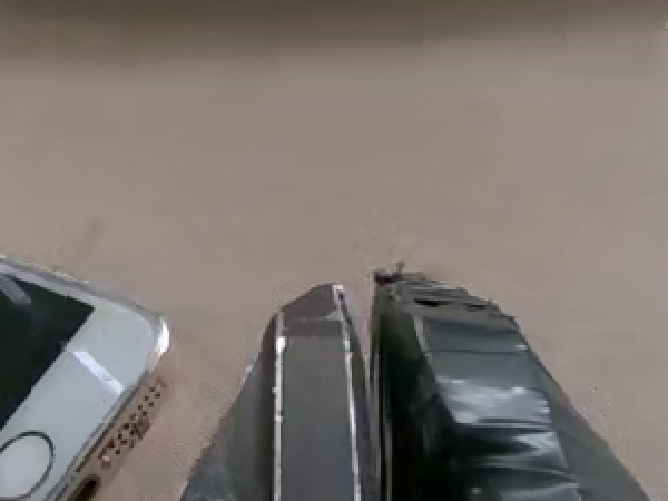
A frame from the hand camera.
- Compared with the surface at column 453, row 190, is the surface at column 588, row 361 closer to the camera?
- Yes.
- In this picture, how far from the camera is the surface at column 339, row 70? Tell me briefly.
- I'd say 7.3 inches.
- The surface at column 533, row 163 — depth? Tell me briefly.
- Roughly 6.2 inches from the viewpoint.
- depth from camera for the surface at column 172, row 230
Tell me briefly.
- It's 6.5 inches away.
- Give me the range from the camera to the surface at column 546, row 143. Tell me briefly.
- I'd estimate 6.3 inches.
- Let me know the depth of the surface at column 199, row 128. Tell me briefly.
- That's 7.2 inches.
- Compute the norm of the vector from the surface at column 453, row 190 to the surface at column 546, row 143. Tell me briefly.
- Close to 0.7 inches.
